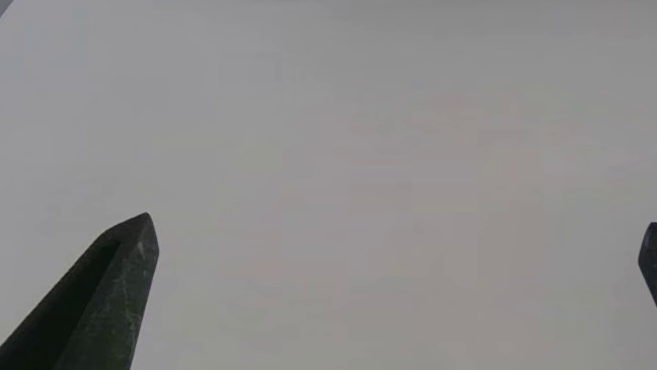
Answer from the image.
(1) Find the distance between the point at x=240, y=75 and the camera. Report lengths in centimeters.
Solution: Its depth is about 35.5 centimeters.
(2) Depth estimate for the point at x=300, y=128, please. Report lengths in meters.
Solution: 0.311 meters, roughly.
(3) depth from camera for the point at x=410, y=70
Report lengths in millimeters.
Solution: About 341 millimeters.
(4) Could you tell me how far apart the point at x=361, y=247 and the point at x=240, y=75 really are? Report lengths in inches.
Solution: Somewhere around 5.9 inches.
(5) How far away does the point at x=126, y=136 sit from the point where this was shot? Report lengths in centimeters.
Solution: 32.2 centimeters, roughly.
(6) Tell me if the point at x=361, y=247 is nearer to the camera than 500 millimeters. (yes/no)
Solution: yes
